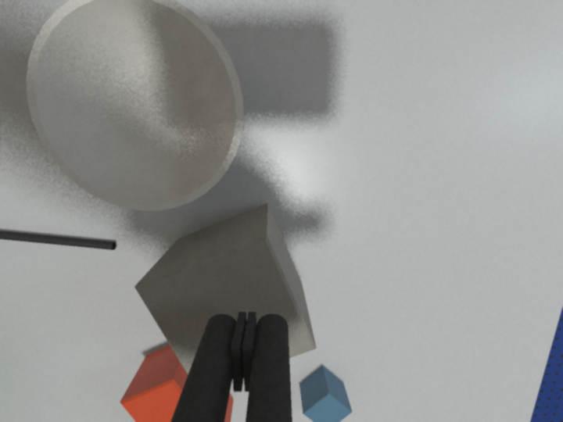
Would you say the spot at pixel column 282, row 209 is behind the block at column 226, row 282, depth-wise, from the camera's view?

yes

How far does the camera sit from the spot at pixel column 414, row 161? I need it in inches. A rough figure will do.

around 6 in

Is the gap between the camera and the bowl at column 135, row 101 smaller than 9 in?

yes

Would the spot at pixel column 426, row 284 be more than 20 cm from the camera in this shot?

no

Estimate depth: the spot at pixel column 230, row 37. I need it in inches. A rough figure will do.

around 5 in

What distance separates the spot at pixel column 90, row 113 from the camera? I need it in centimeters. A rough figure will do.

around 12 cm

